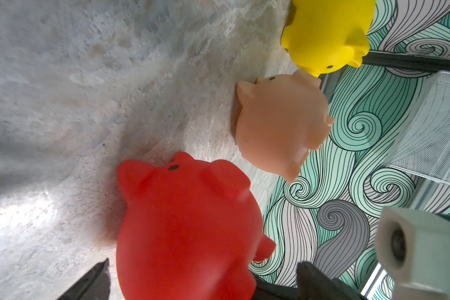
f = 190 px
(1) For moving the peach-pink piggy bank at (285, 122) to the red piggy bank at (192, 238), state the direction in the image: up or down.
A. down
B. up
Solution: A
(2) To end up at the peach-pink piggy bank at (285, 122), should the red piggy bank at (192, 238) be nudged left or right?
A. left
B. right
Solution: B
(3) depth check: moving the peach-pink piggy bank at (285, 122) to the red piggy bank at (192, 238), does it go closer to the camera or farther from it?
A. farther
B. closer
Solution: B
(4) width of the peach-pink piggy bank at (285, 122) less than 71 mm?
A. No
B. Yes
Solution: A
